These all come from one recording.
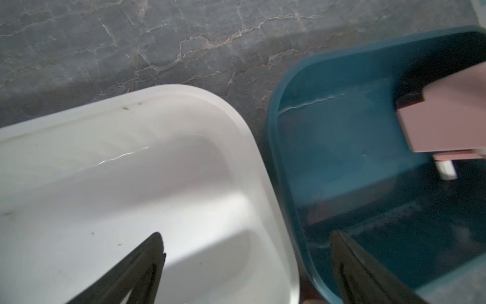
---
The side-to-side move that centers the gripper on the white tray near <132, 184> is 98 mm left.
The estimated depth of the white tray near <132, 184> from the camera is 147 mm.
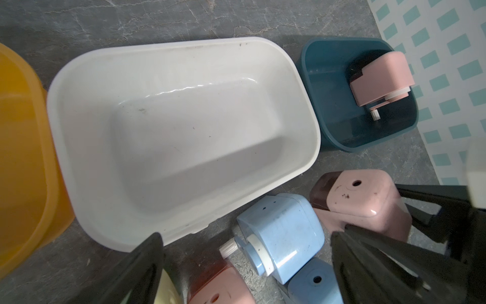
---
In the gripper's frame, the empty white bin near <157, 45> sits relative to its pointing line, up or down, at 96 mm up.
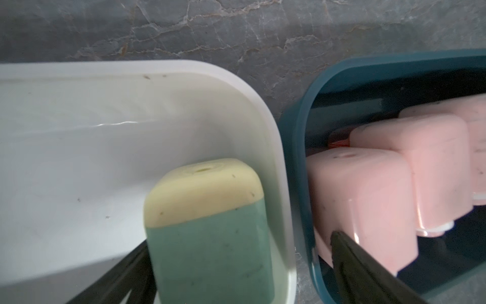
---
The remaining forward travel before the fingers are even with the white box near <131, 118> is 64 mm.
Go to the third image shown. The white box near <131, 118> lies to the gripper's left.
